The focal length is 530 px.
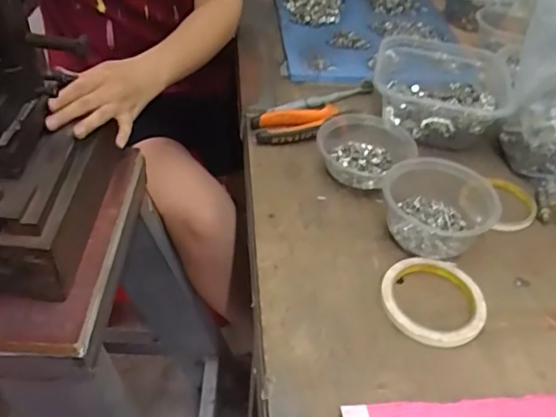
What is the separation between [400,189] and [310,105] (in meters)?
0.21

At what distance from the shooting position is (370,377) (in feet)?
1.45

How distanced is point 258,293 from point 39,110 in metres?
0.30

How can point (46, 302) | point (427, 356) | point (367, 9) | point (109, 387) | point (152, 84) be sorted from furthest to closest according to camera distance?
1. point (367, 9)
2. point (152, 84)
3. point (109, 387)
4. point (46, 302)
5. point (427, 356)

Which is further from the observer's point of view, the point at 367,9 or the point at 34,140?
the point at 367,9

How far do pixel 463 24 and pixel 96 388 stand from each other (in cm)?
84.7

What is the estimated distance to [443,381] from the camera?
446mm

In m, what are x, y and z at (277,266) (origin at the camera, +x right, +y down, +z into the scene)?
(0.000, 0.057, 0.528)

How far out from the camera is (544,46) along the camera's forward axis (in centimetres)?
59.2

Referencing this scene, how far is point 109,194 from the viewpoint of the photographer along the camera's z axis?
0.61 meters

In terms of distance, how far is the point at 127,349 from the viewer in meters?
1.08

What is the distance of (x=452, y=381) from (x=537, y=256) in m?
0.20

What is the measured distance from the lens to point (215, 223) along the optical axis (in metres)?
0.75

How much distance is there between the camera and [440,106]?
658 mm

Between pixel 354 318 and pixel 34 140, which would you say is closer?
pixel 354 318

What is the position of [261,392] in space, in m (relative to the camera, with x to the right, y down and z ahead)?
(-0.013, 0.150, 0.435)

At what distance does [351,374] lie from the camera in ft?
1.46

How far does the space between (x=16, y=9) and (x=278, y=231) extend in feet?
1.00

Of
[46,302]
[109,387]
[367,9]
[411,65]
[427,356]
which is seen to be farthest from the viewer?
[367,9]

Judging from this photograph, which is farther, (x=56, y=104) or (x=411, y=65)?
(x=411, y=65)

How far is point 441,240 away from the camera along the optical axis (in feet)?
1.78

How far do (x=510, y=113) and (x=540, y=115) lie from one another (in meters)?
0.03

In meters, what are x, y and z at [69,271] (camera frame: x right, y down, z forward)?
(-0.201, 0.060, 0.517)
